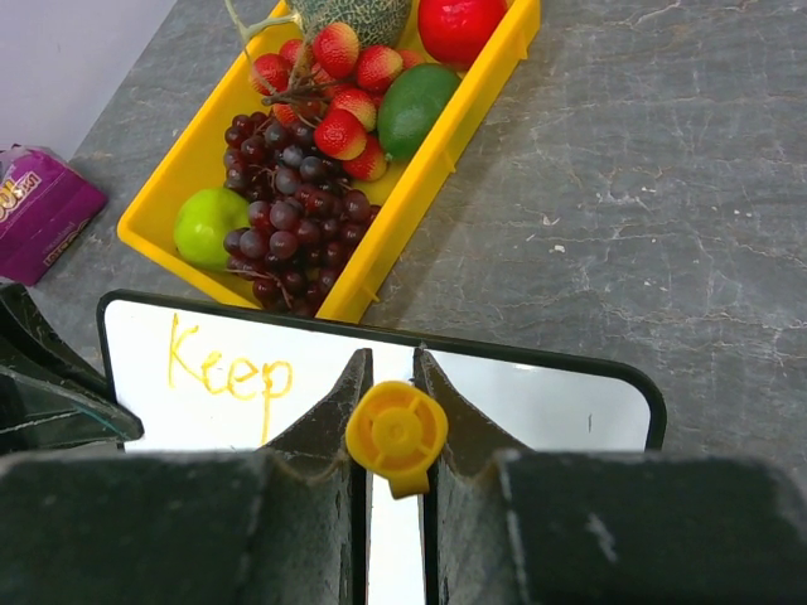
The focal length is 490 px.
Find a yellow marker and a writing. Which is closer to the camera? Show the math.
Yellow marker: pixel (396, 431), depth ≈ 8.1 cm
Writing: pixel (245, 381), depth ≈ 25.7 cm
Comparison: 8.1 < 25.7
Closer to the camera: yellow marker
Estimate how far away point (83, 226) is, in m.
0.543
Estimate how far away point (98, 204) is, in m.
0.544
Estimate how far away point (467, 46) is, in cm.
40.7
